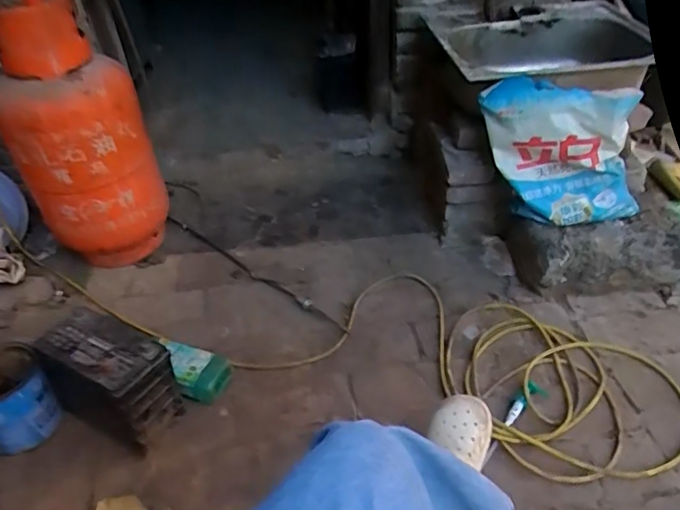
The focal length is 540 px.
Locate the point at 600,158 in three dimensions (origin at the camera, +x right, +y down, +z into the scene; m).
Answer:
(0.550, -0.204, 1.130)

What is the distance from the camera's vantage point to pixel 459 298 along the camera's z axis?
51.76 inches

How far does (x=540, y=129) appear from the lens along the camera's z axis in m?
1.129

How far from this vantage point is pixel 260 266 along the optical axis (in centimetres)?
144.6

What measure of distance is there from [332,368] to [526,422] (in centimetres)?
41.0

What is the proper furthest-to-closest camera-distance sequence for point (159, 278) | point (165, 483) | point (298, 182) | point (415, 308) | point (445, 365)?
point (298, 182) > point (159, 278) > point (415, 308) > point (445, 365) > point (165, 483)

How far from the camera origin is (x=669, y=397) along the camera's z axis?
106.7 centimetres

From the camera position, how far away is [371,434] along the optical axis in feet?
1.702

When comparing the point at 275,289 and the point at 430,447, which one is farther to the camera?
the point at 275,289

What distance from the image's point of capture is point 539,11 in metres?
1.424

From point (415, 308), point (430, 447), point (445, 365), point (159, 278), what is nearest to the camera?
point (430, 447)

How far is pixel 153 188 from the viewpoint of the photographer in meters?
1.363

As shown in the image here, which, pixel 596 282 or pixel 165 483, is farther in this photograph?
pixel 596 282

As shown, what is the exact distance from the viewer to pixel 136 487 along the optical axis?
1004 millimetres

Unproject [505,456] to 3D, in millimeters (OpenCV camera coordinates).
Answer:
(300, 365, 970)

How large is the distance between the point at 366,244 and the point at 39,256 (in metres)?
0.961

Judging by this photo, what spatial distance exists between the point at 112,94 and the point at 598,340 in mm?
1223

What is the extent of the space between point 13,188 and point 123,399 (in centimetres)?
97.8

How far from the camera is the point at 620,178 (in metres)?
1.171

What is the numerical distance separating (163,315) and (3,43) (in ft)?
2.284

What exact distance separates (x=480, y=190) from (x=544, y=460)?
0.649 m

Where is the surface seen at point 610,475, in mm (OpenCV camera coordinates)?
(477, 389, 944)

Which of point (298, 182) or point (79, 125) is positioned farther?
point (298, 182)
